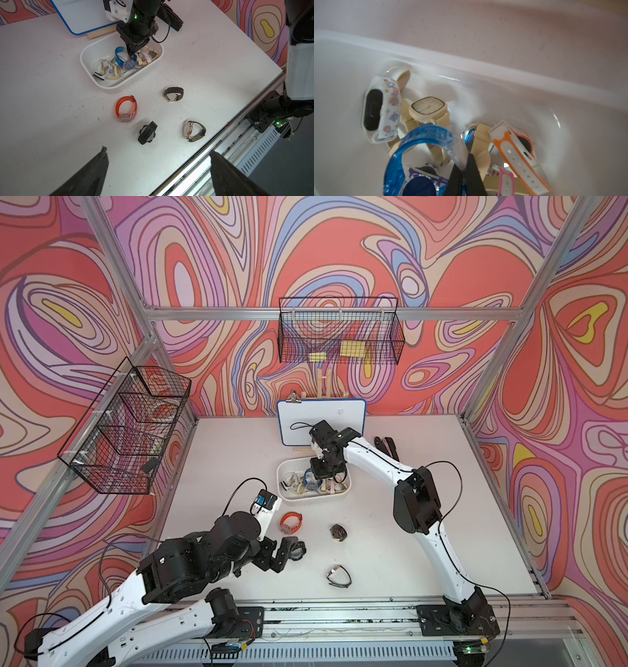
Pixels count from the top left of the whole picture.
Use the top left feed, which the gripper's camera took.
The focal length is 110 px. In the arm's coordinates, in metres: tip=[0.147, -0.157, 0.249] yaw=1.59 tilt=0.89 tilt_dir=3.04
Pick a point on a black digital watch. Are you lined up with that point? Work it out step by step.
Black digital watch: pixel (147, 132)
Spot straight below the gripper: (145, 151)
Gap right in the image ~ 0.001 m
Gap up in the image ~ 0.041 m
Image right, in the arm's axes = (cos(yaw), sin(yaw)) = (cos(1.59), sin(1.59)) = (-0.019, 1.000)
Image up, in the arm's axes = (-sin(yaw), cos(yaw)) = (-1.000, -0.019)
Move = gap right * image right + gap up * image up = 0.001 * (-0.019, 1.000) + 0.041 * (-1.000, -0.019) = (-0.041, 0.000) m
Target = tip + move = (0.147, -0.157) + (-0.041, 0.000) = (0.106, -0.157) m
Distance to move = sqrt((-0.041)**2 + 0.000**2) = 0.041 m
Lined up (within 0.02 m)? 0.041 >= 0.02, so no
